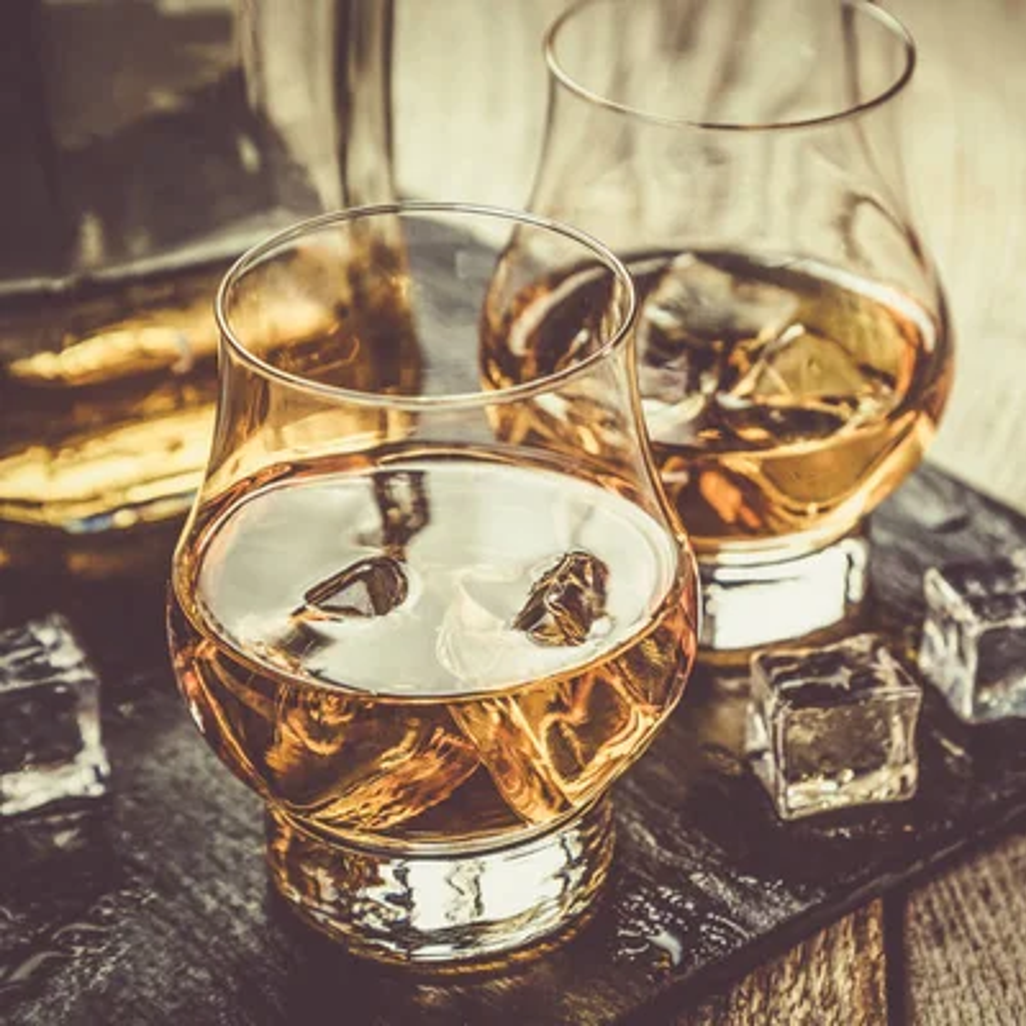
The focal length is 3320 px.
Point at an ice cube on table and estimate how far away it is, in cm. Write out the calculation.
Location: (832, 727)
Opposite edges: (773, 801), (893, 655)
Apparent span = sqrt((893 - 773)**2 + (801 - 655)**2) = 189 px
True span ~ 3.2 cm
Distance = focal length * true span / apparent span = 3320 * 3.2 / 189 = 56.2 cm
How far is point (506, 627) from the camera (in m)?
0.502
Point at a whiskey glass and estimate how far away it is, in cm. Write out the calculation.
Location: (432, 573)
Opposite edges: (421, 203), (442, 958)
Apparent span = sqrt((442 - 421)**2 + (958 - 203)**2) = 755 px
True span ~ 11.6 cm
Distance = focal length * true span / apparent span = 3320 * 11.6 / 755 = 51.0 cm
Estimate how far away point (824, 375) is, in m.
0.588
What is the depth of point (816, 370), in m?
0.588
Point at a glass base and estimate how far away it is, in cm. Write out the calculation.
Location: (442, 891)
Opposite edges: (280, 893), (601, 883)
Apparent span = sqrt((601 - 280)**2 + (893 - 883)**2) = 321 px
True span ~ 5.0 cm
Distance = focal length * true span / apparent span = 3320 * 5.0 / 321 = 51.7 cm
